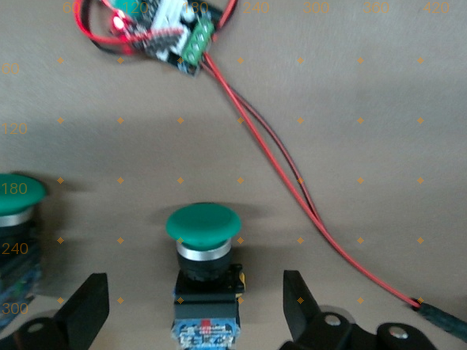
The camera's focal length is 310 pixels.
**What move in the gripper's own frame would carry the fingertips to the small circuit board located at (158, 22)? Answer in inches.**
left: 0.7 in, up: 5.2 in and back: 0.2 in

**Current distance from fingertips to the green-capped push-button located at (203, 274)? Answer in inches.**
0.4 in

